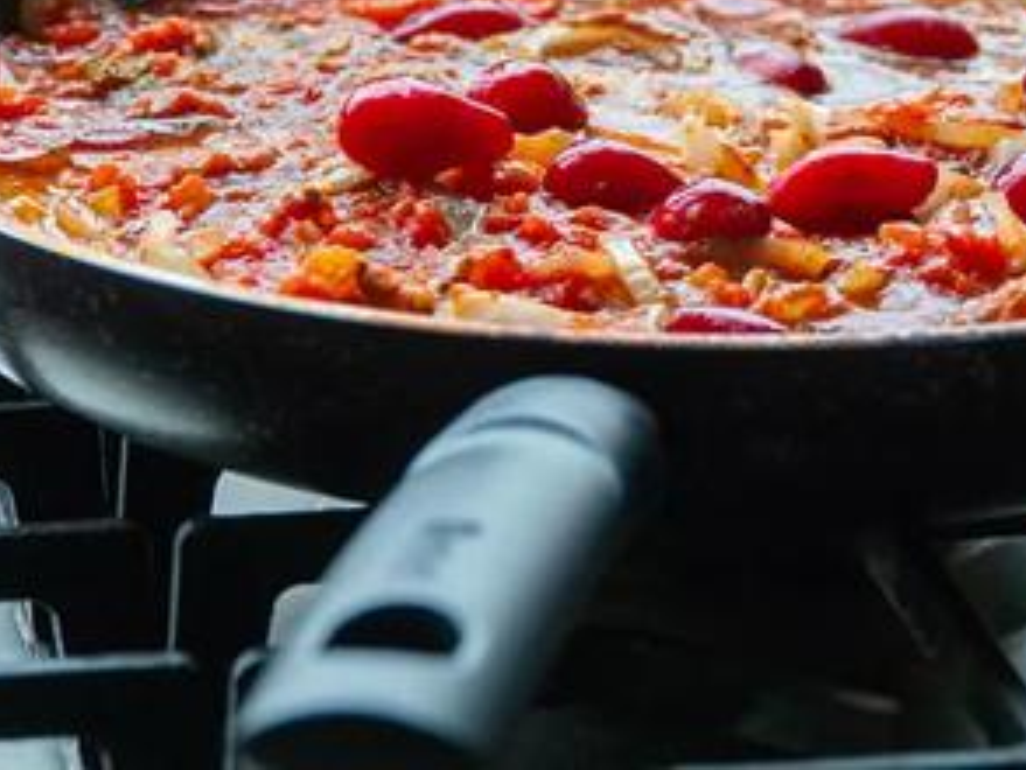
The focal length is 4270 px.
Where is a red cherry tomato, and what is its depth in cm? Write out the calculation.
Location: (418, 131)
Endpoints: (341, 124), (513, 138)
Size in pixels = √((513 - 341)² + (138 - 124)²) = 173 px
Real size ≈ 3.3 cm
Depth = focal length · real size / size in pixels = 4270 · 3.3 / 173 = 81.5 cm
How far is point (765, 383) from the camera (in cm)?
68.7
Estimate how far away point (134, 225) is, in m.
0.811
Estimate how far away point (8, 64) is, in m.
0.882
